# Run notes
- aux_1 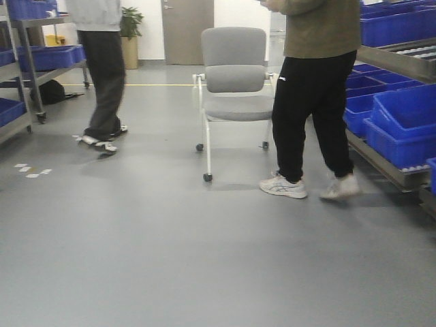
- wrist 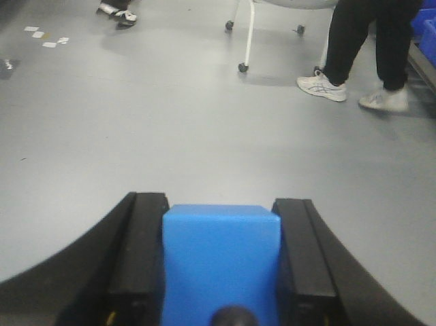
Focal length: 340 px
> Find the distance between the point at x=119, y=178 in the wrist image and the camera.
1.3 m, roughly.
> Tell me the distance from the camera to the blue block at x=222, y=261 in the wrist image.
0.1 m, roughly.
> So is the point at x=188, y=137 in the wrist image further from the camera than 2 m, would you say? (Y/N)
N
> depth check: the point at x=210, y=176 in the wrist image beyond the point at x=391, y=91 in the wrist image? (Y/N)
N
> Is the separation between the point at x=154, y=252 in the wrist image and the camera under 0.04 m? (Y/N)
N
